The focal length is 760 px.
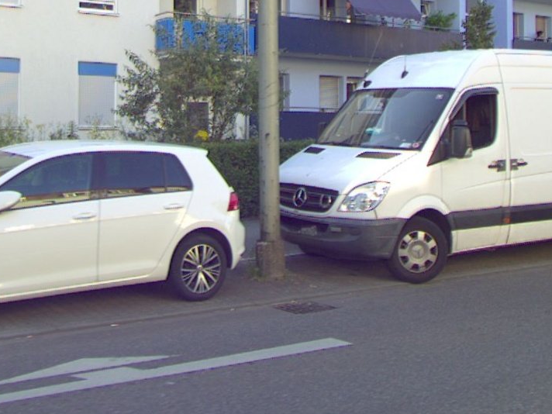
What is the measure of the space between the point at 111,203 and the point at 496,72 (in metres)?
5.09

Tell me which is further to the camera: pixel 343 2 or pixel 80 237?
pixel 343 2

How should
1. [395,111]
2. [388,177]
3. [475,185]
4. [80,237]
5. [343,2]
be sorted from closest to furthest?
[80,237]
[388,177]
[475,185]
[395,111]
[343,2]

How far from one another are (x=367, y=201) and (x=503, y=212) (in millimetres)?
2054

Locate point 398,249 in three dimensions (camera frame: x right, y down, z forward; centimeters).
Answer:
(129, 42, 864)

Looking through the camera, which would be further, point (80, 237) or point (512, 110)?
point (512, 110)

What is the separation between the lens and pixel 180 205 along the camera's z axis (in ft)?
23.6

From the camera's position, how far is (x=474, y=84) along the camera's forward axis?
9097 mm

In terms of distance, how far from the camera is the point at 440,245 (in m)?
8.80

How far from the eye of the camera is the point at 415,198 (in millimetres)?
8583

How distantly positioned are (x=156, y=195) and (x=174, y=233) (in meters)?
0.39

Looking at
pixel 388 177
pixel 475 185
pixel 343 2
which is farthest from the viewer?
pixel 343 2

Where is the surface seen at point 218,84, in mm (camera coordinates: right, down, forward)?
(-1014, -2053, 13196)

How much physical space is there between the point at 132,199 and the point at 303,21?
17098 millimetres

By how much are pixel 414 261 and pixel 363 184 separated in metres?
1.10

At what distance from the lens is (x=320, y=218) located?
8720 mm

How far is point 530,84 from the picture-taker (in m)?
9.80

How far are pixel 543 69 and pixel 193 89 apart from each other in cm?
670

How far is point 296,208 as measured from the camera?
8.72m

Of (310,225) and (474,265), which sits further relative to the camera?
(474,265)

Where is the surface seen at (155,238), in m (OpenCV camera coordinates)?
(-1.12, 0.28, 7.01)

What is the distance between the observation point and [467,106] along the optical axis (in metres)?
9.69

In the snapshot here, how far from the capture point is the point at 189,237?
726 centimetres
